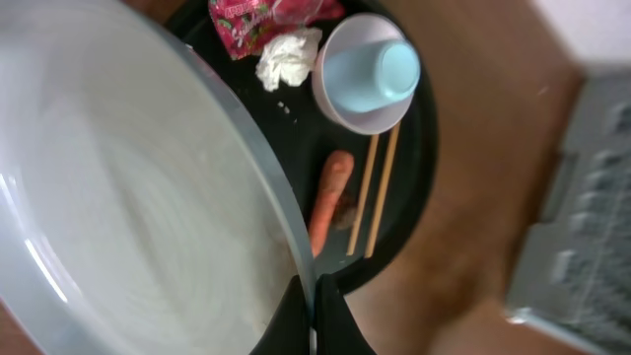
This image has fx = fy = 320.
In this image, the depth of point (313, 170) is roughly 0.37 m.
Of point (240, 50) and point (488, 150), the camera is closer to point (240, 50).
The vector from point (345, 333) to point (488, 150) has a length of 0.55 m.
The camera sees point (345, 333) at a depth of 0.06 m.
